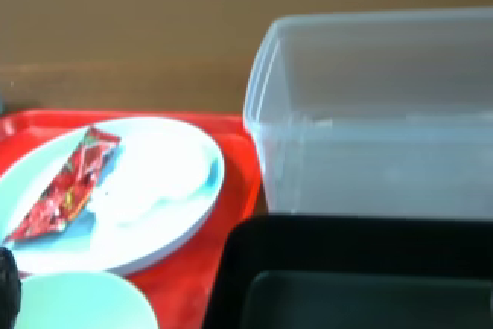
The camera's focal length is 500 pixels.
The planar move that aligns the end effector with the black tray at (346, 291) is 5 centimetres right and 16 centimetres down.
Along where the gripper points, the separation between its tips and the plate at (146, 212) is 23 centimetres.
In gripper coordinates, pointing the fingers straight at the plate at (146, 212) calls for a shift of 8 centimetres left and 17 centimetres down.
